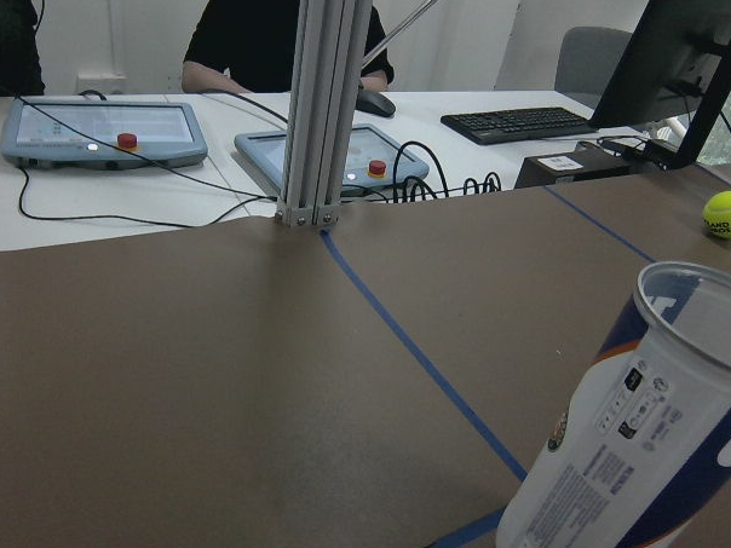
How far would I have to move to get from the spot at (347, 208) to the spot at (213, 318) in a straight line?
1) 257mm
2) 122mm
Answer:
1
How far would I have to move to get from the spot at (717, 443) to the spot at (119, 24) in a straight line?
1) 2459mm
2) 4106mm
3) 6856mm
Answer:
1
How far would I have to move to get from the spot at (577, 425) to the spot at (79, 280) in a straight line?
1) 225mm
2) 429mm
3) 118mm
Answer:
2
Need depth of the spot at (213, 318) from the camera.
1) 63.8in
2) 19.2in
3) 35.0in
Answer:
2
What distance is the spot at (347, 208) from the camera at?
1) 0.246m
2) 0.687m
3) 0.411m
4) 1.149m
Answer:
2
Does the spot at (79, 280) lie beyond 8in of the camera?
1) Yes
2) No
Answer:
1
